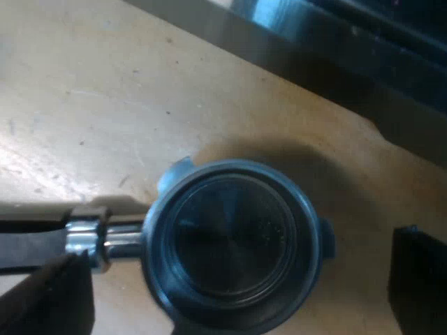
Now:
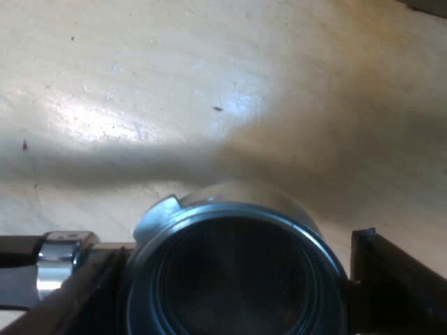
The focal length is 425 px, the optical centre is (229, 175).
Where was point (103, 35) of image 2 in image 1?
[106, 148]
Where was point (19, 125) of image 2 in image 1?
out of view
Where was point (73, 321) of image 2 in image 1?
on the gripper
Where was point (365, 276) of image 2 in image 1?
on the gripper
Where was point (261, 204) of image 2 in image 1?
moved
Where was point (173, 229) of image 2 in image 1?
moved
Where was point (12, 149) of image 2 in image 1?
out of view
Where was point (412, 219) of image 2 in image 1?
out of view
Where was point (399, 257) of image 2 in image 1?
on the gripper
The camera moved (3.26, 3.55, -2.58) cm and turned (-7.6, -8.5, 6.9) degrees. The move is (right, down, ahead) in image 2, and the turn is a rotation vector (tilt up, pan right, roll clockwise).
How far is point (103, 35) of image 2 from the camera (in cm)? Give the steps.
In image 1: (106, 148)
Lens distortion: small
With the camera's turn undone = (106, 148) rotated by (7.6, 8.5, -6.9) degrees = (165, 104)
Shift in y = 104 - 35 = 69 px
Pixels from centre = 104 - 175 = -71 px
Depth = (focal length * move down - pixels from centre * move ahead) / shift = (425 * 3.55 - (-71) * (-2.58)) / 69 = (1508.75 - 183.18) / 69 = 1325.57 / 69 = 19.2 cm
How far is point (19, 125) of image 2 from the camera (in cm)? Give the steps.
In image 1: out of view, so can't triangulate
Depth ~ 21.8 cm
